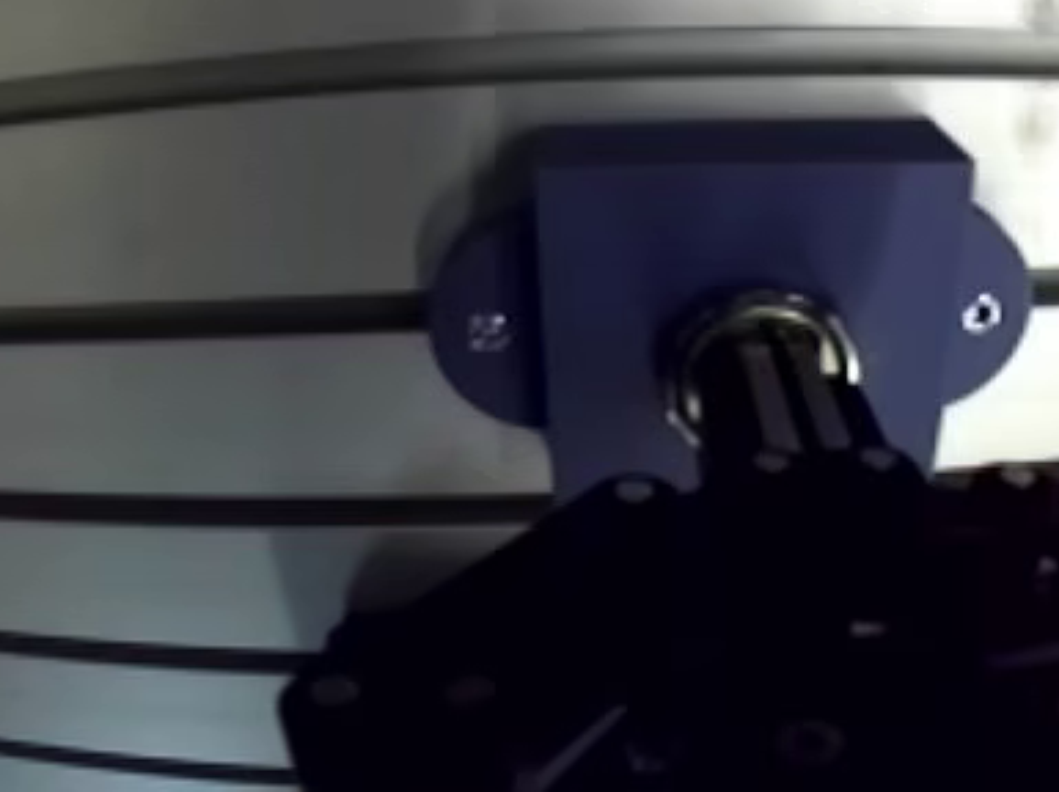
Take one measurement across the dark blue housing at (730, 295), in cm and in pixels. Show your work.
Actual size ≈ 11.6 cm
Opposite edges: (426, 323), (1023, 269)
Size in pixels = √((1023 − 426)² + (323 − 269)²) = 599 px
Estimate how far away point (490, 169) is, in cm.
19.6
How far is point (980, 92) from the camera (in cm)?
19.0
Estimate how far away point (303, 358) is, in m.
0.213
